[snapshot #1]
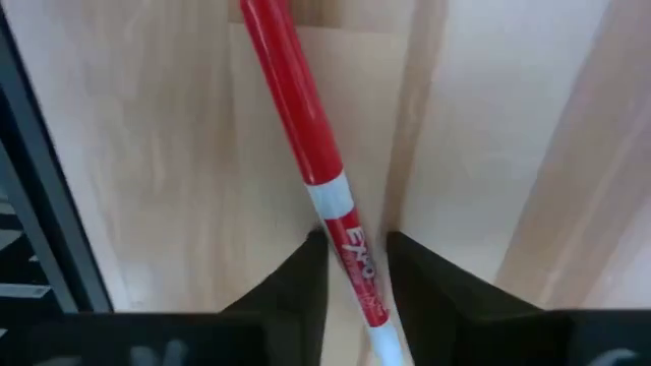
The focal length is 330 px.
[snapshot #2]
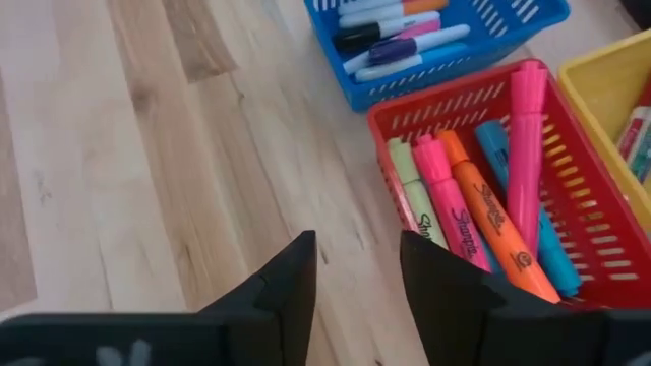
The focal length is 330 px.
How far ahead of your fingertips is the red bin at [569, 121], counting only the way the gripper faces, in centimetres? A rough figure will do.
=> 9 centimetres
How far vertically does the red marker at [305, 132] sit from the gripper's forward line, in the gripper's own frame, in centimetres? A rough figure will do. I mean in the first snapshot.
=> Up: 4 centimetres
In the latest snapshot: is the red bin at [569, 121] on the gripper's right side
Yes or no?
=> Yes
